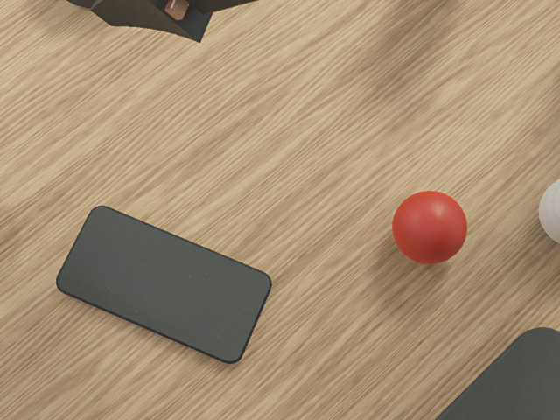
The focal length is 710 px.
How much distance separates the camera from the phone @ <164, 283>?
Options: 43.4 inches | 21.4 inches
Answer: 21.4 inches
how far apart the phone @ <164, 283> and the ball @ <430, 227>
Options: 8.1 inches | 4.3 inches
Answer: 8.1 inches
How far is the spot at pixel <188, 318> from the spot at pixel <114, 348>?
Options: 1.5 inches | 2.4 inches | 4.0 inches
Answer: 2.4 inches
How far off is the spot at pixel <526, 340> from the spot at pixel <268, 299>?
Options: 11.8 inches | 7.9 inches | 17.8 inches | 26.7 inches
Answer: 7.9 inches
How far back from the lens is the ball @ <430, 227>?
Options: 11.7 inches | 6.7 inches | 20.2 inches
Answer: 20.2 inches
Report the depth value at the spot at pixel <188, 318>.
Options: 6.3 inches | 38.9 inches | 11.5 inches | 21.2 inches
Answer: 21.2 inches
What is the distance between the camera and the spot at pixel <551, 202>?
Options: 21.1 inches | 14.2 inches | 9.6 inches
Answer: 21.1 inches
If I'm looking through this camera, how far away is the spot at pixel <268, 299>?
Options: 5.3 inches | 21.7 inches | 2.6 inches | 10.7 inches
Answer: 21.7 inches
